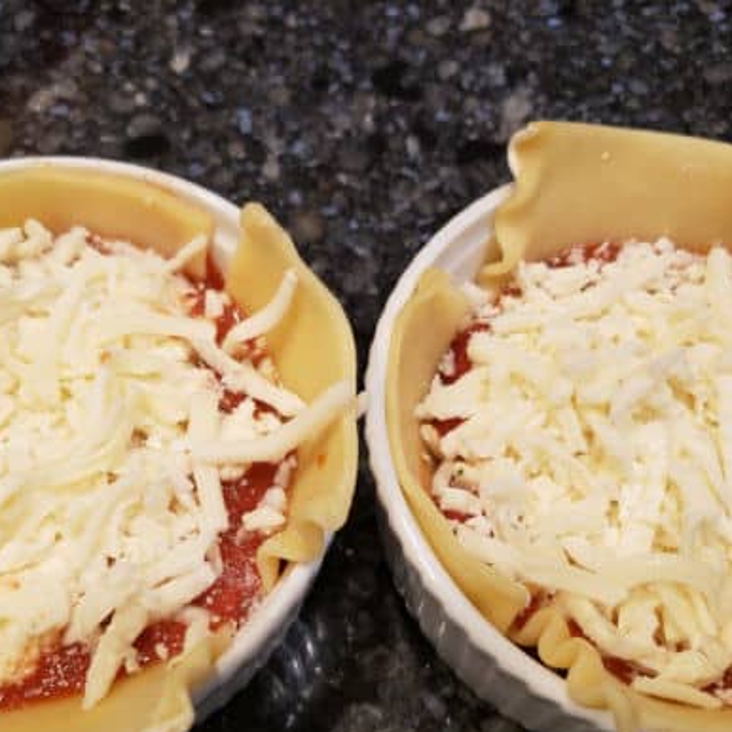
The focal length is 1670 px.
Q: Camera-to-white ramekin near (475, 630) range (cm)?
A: 29.0
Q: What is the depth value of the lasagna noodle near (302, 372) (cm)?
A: 30.8
